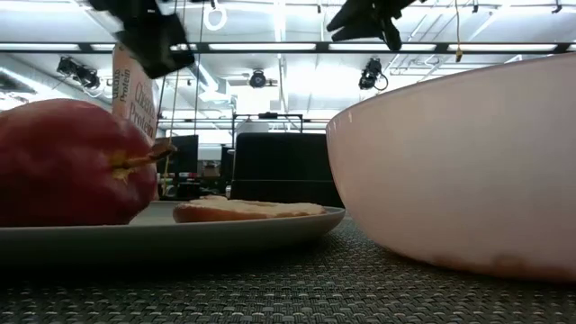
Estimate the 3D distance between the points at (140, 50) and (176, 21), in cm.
5.5
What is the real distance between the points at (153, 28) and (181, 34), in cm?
3.2
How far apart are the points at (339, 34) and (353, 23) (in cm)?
2.8
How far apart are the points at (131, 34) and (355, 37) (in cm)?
33.7
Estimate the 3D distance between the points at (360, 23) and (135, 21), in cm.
33.8
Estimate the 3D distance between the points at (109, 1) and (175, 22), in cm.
8.4
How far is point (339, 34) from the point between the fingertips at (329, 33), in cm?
1.7
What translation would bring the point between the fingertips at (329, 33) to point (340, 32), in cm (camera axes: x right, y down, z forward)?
1.8, -0.3, 0.4
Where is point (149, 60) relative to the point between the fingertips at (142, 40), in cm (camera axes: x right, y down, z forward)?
-0.4, 0.8, 1.9
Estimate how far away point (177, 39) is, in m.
0.283
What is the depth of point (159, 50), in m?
0.230
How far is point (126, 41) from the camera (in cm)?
24.7
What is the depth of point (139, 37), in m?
0.248
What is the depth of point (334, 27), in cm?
45.3
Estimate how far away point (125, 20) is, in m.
0.269
